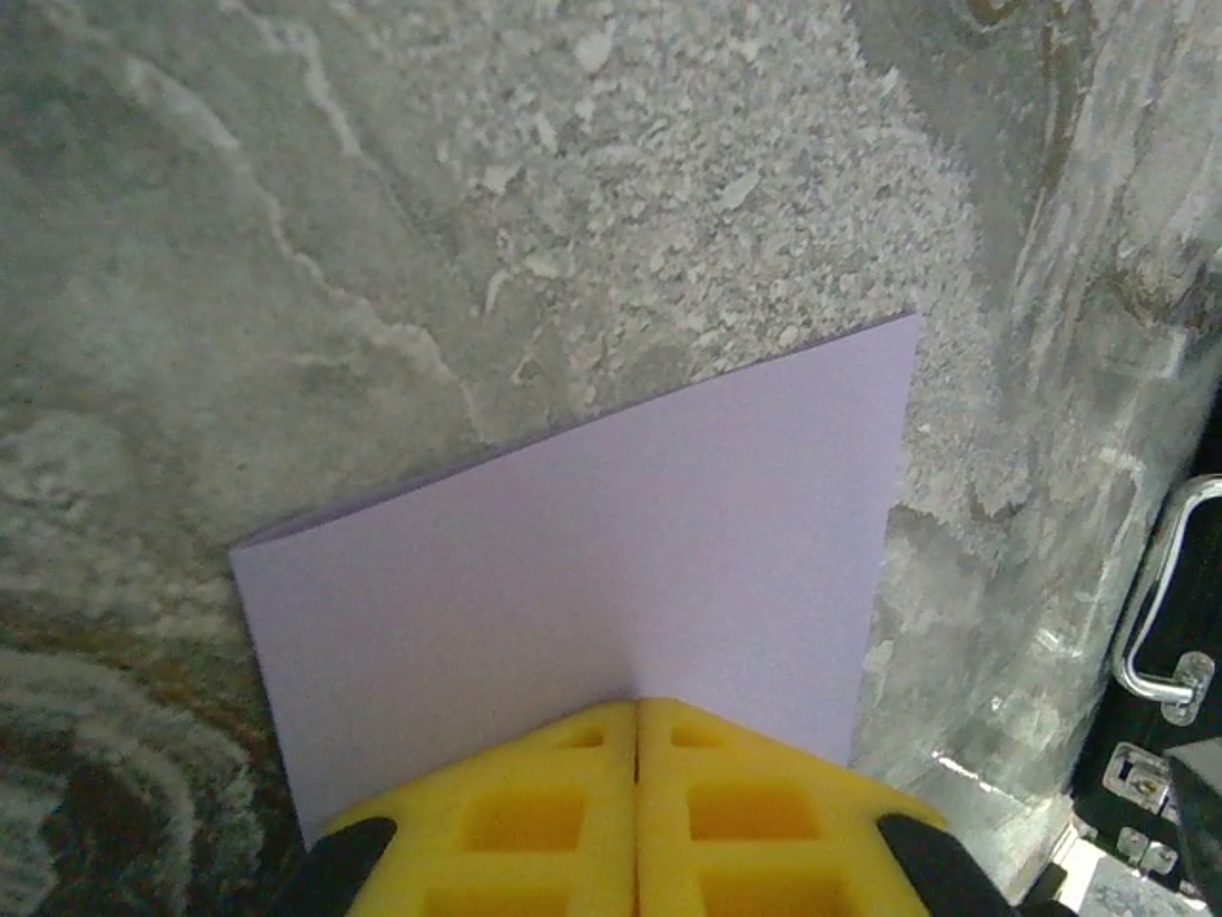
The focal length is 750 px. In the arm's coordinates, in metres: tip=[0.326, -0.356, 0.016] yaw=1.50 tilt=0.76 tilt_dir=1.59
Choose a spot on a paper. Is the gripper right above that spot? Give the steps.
Paper: at (680, 549)
Where the gripper would land: (625, 737)
Offset right in the image ≈ 0.008 m
Offset up in the image ≈ 0.024 m
Image right, in the arm's axes = (cos(yaw), sin(yaw)) = (cos(1.50), sin(1.50)) = (0.071, 0.997)
Image up, in the arm's axes = (-sin(yaw), cos(yaw)) = (-0.997, 0.071)
Move = offset right × image right + offset up × image up = 0.008 × (0.071, 0.997) + 0.024 × (-0.997, 0.071) = (-0.023, 0.010) m
Target = tip + move = (0.326, -0.356) + (-0.023, 0.010) = (0.303, -0.346) m
Distance to move = √((-0.023)² + 0.010²) = 0.025 m
Lined up (within 0.02 m)? 0.025 ≥ 0.02, so no
